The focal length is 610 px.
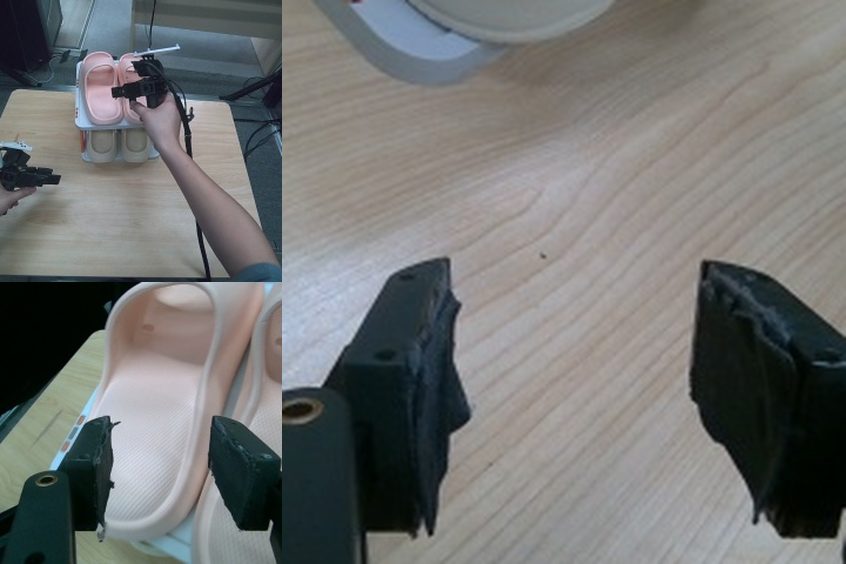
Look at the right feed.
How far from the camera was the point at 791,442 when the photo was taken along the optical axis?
0.079 meters

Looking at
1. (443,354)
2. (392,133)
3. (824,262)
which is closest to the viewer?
(443,354)

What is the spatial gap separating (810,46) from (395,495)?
32.3 cm

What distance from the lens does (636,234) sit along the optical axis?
0.216m

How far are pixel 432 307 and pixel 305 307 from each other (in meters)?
0.077

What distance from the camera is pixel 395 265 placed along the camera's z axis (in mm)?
167

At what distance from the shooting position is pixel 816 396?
7.6cm

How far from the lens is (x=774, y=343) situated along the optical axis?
0.273ft

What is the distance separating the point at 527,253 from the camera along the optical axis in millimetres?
190

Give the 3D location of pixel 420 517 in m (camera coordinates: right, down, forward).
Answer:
(-0.019, 0.032, 0.080)

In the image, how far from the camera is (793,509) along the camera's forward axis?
0.082 metres

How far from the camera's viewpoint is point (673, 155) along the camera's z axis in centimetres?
24.0

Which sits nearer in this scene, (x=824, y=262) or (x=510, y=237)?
(x=510, y=237)

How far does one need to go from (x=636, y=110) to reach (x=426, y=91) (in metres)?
0.085

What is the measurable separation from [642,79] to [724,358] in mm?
178

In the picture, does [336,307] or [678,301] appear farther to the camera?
[678,301]

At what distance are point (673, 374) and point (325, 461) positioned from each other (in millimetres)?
152

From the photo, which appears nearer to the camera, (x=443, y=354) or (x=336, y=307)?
(x=443, y=354)

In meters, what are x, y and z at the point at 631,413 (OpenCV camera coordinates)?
(0.020, 0.040, 0.186)

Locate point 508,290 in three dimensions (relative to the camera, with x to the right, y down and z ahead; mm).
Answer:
(-17, 3, 182)

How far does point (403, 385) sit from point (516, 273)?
0.114m

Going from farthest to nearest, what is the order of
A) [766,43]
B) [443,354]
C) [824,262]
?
[766,43], [824,262], [443,354]

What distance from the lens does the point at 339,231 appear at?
16.3cm
